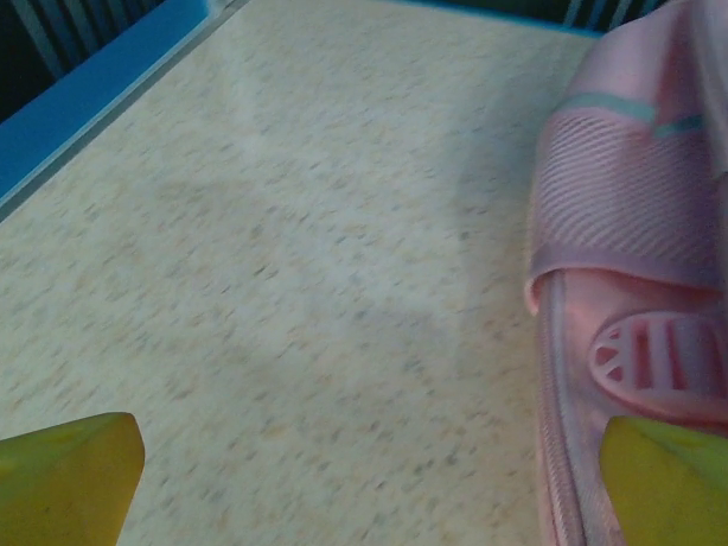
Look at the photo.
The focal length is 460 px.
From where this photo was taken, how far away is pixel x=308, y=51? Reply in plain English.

I'd estimate 13.2 inches.

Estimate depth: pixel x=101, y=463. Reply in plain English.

3.2 inches.

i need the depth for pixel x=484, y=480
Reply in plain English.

Roughly 6.4 inches from the viewpoint.

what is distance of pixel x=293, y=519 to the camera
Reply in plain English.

The camera is 6.0 inches from pixel x=293, y=519.

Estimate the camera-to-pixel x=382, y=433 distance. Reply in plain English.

I'd say 6.7 inches.

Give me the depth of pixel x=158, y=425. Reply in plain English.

Somewhere near 6.7 inches.

